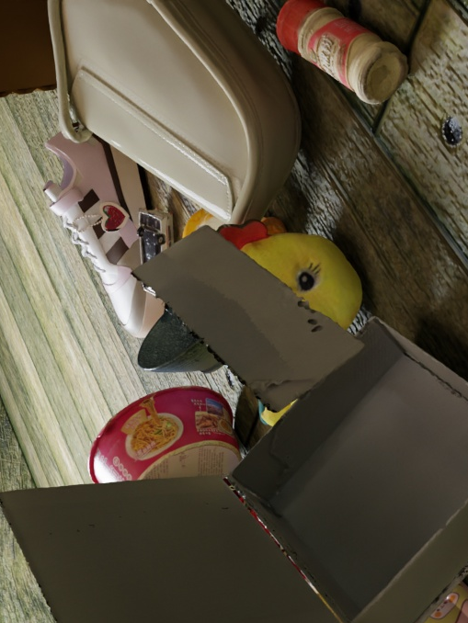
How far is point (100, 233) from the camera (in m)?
1.009
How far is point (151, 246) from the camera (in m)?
0.997
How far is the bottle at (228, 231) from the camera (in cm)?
78.6
